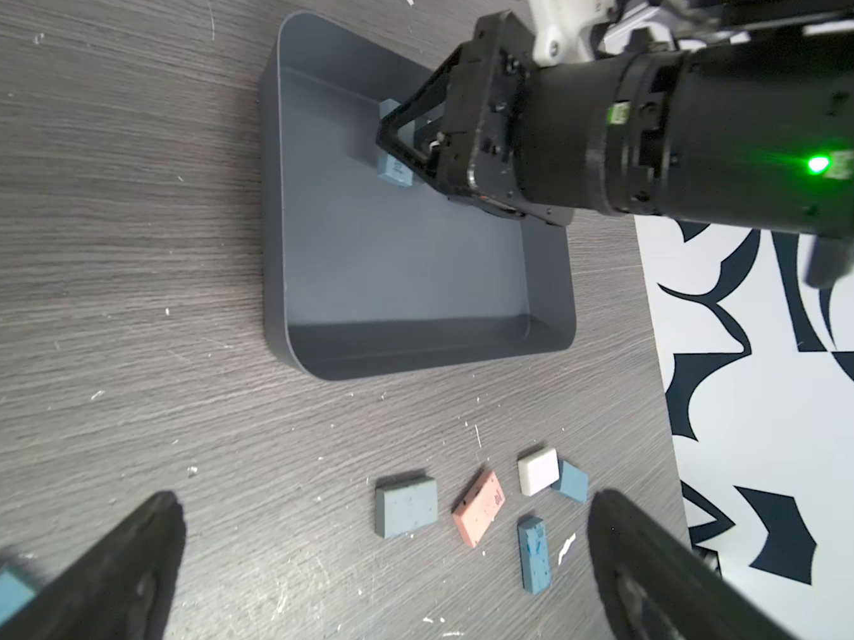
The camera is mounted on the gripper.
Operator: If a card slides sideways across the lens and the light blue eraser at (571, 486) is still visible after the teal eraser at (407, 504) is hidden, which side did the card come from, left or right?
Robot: left
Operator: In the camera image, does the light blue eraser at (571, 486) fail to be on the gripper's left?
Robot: yes
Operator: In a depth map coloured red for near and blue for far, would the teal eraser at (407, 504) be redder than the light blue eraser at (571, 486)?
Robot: yes
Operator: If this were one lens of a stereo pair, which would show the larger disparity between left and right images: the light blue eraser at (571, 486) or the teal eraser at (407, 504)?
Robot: the teal eraser
